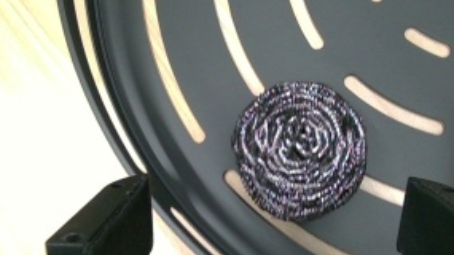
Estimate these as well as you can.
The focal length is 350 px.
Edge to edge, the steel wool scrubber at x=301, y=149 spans 5.6cm.
